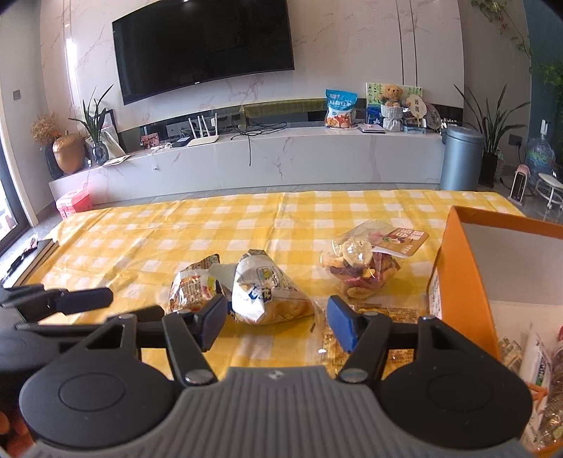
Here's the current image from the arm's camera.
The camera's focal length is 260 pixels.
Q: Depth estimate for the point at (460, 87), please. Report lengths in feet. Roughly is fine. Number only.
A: 4
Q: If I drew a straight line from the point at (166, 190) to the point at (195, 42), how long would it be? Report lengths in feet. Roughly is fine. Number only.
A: 3
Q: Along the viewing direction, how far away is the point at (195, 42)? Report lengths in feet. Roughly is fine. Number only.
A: 4
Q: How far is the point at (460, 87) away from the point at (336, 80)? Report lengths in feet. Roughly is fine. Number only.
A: 3
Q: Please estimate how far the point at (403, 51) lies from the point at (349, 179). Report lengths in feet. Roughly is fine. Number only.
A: 3
